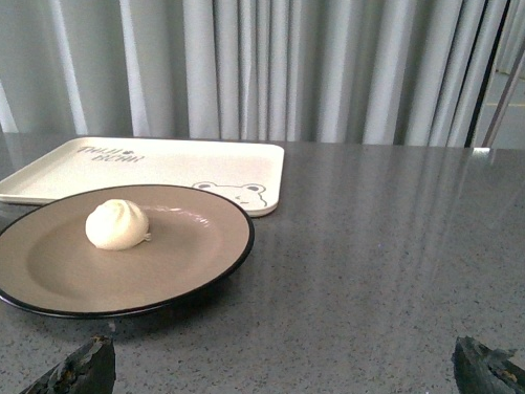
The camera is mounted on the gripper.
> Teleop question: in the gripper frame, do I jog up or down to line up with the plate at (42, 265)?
It's down in the gripper's frame.
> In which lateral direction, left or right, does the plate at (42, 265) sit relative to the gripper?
I'd say left.
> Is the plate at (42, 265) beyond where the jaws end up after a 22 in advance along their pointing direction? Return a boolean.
False
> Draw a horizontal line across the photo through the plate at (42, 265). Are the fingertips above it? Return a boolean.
False.
